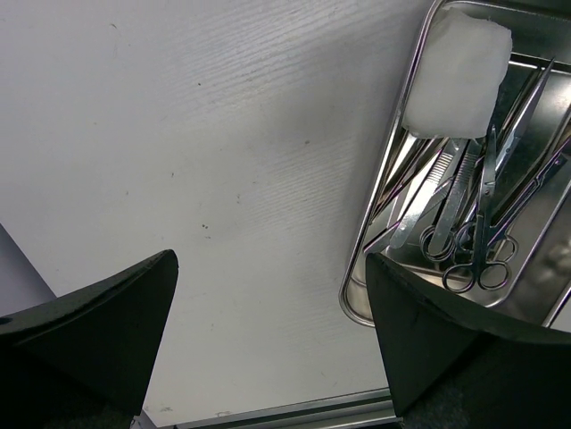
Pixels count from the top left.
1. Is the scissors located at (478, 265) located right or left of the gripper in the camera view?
right
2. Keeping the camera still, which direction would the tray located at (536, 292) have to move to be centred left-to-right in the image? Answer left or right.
left
